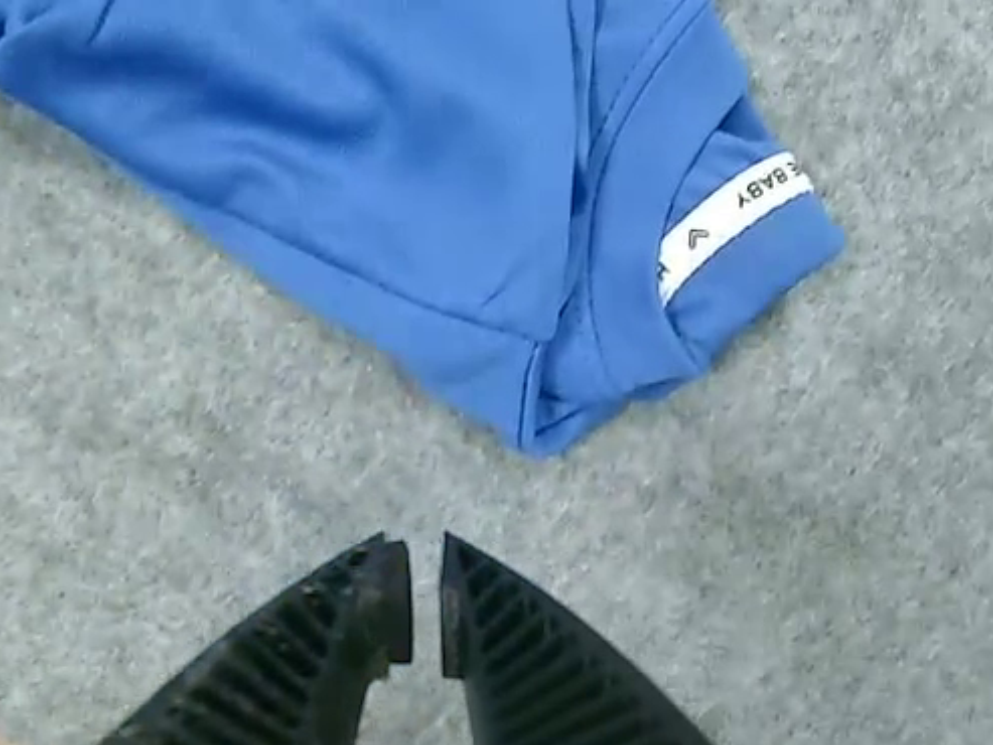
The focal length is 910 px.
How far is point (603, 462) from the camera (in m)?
0.249
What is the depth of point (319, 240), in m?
0.212
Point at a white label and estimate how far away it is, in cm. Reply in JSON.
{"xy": [736, 214], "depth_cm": 20.5}
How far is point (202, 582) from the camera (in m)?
0.247
